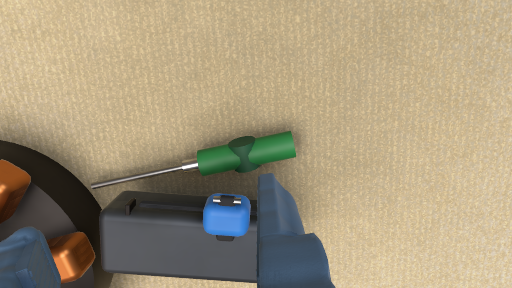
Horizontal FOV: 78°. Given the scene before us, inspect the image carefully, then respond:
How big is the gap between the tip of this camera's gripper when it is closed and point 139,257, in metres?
0.13

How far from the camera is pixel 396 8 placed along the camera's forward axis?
0.922 ft

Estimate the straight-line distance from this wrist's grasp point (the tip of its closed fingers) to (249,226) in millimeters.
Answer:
70

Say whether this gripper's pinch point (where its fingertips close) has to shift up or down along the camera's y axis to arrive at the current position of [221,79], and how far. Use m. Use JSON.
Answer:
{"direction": "up", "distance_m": 0.096}

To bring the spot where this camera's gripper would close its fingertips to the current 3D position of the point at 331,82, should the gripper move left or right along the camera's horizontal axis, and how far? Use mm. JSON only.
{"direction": "right", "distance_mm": 67}

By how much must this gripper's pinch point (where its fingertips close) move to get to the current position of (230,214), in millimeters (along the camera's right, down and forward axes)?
(-22, 16, 38)

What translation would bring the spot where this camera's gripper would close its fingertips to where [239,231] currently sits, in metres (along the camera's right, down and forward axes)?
(-0.015, 0.029, 0.041)

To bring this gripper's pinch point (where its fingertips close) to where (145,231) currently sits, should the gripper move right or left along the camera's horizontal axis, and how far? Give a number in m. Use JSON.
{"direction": "left", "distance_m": 0.092}

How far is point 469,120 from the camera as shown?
1.000ft

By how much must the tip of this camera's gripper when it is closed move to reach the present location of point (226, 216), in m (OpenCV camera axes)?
(-0.025, 0.017, 0.038)

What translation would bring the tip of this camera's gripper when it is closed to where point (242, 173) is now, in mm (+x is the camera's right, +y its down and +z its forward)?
(-17, -5, 130)

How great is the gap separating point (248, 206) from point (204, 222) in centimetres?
3.4

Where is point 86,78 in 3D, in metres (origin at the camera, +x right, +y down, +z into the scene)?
(-0.160, -0.062, 0.299)

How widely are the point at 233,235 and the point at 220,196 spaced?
0.03 m

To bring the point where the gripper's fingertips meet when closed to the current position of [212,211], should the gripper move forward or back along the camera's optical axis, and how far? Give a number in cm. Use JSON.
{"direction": "forward", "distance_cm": 3.8}

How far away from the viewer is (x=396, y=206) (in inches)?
12.90

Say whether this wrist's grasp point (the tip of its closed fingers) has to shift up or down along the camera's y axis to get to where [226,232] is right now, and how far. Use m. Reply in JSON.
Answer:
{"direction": "down", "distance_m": 0.030}

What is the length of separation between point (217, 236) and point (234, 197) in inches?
1.30

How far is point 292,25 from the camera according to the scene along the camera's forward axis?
0.28 metres

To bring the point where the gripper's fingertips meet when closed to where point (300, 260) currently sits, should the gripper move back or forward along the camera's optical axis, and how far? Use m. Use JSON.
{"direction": "back", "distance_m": 0.091}
